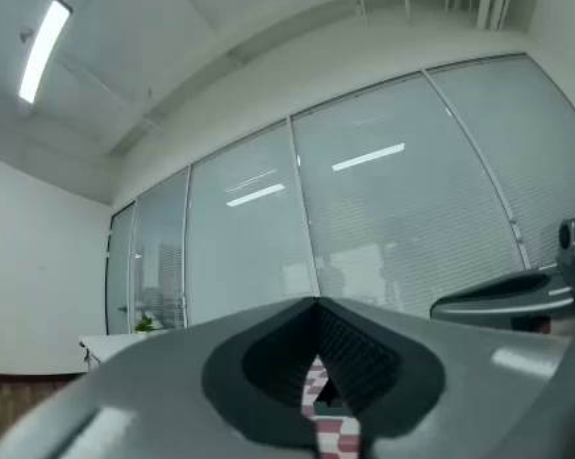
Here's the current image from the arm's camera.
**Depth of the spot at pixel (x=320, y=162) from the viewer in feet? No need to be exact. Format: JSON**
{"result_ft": 4}

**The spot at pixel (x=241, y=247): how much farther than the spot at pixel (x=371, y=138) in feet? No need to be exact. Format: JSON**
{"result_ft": 1}

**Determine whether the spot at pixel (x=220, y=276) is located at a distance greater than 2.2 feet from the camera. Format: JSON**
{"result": true}

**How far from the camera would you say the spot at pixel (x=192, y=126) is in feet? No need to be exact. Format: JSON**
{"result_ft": 6}

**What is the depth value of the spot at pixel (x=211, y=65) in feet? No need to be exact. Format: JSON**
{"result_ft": 5}

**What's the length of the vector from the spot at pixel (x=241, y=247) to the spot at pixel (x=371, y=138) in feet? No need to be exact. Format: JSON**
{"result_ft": 3}

